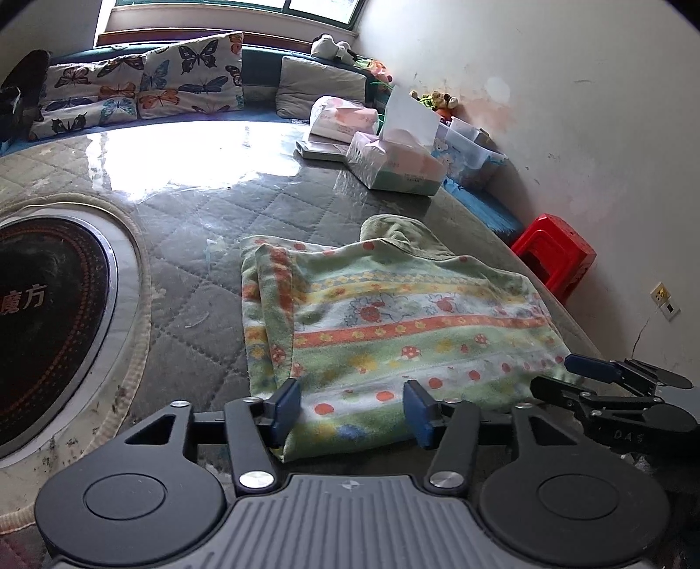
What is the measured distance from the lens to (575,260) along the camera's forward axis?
3.550ft

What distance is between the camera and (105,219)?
226mm

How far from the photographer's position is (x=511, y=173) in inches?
60.71

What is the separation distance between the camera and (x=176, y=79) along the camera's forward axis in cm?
117.9

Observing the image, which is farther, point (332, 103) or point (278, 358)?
point (332, 103)

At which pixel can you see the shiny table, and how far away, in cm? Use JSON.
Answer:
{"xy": [183, 153], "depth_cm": 34.0}

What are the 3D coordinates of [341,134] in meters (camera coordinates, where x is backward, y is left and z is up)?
(-0.506, 0.021, 0.297)

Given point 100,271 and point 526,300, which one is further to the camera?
point 526,300

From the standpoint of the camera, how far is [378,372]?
193 millimetres

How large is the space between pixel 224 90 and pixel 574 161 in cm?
184.8

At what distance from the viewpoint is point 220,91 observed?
1.359 m

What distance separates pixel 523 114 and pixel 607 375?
68.02 inches

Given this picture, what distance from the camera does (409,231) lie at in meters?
0.314

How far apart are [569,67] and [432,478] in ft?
6.373

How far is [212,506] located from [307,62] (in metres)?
2.144

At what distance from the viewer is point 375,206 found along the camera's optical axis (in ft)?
1.265

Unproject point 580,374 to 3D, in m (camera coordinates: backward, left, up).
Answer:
(-0.249, -0.214, -0.063)

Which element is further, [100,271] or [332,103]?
[332,103]
